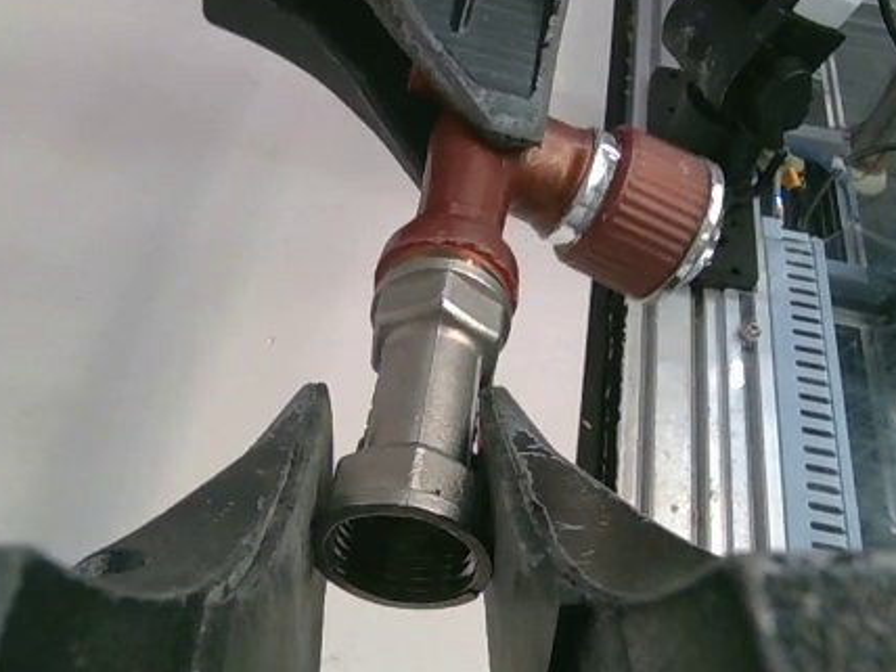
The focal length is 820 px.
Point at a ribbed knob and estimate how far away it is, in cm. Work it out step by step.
Location: (650, 241)
Edges: (617, 289), (686, 152)
Span in pixels = sqrt((686 - 617)**2 + (289 - 152)**2) = 153 px
Actual span ~ 3.6 cm
Depth = focal length * actual span / span in pixels = 820 * 3.6 / 153 = 19.3 cm
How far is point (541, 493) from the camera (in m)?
0.09
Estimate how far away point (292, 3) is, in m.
0.23
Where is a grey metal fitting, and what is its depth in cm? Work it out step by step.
Location: (421, 562)
Edges: (399, 606), (427, 257)
Span in pixels = sqrt((427 - 399)**2 + (606 - 257)**2) = 350 px
Actual span ~ 5.7 cm
Depth = focal length * actual span / span in pixels = 820 * 5.7 / 350 = 13.4 cm
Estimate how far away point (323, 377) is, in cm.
45.2
